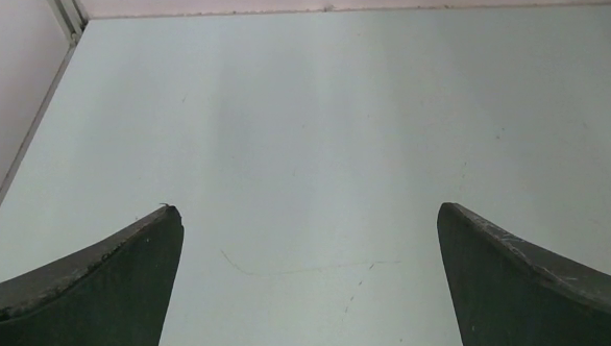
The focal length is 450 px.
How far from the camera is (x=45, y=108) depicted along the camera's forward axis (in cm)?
55.8

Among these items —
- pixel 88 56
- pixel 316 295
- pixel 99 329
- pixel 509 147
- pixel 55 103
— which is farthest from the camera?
pixel 88 56

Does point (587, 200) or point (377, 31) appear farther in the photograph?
point (377, 31)

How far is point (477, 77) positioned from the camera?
548 millimetres

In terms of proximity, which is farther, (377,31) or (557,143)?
(377,31)

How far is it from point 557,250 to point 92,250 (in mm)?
415

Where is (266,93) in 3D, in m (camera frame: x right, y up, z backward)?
(-0.047, 0.097, -0.542)

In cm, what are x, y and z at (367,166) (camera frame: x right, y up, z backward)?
(6.5, 0.7, -47.1)

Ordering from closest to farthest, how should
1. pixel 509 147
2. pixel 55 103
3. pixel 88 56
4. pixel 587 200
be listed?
pixel 587 200
pixel 509 147
pixel 55 103
pixel 88 56

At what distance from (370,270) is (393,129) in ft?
0.57

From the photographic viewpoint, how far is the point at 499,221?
0.42 metres

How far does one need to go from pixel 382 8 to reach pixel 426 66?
144 mm

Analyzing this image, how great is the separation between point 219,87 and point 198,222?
0.629ft

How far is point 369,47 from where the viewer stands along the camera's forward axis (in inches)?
23.24

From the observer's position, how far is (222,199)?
452 mm

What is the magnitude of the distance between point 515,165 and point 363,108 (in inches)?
6.94

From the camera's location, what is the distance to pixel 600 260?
0.40m

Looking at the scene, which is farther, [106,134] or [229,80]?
[229,80]

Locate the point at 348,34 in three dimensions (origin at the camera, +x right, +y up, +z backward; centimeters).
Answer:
(5.9, 19.0, -60.9)

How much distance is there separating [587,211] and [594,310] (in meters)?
0.43

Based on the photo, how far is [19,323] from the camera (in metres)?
0.07

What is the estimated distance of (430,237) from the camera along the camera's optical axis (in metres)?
0.42

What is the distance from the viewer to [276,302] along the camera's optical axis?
0.39 meters
